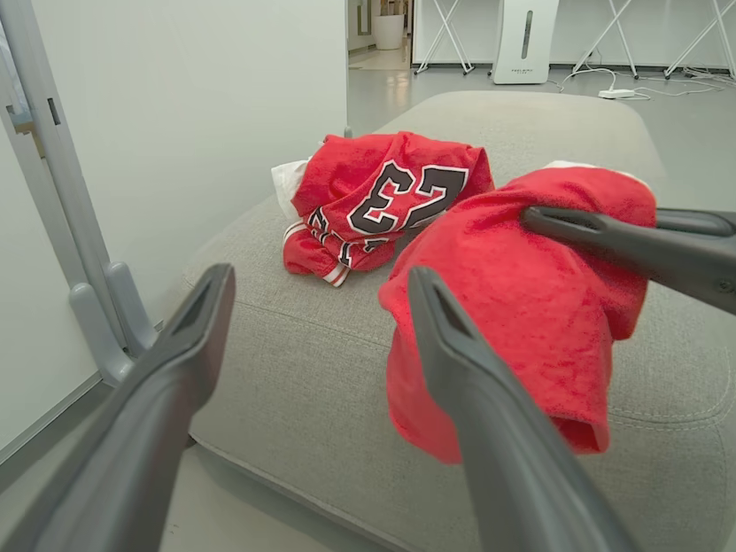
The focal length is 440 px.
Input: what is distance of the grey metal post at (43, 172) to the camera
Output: It's roughly 0.501 metres from the lens.
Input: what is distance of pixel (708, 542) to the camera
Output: It's roughly 0.319 metres from the lens.
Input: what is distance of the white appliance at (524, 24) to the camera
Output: It's roughly 2.661 metres from the lens.
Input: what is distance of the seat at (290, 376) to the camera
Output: It's roughly 0.385 metres from the lens.
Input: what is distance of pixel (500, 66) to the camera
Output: It's roughly 2.846 metres from the lens.
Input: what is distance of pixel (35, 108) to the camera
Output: It's roughly 0.476 metres from the lens.
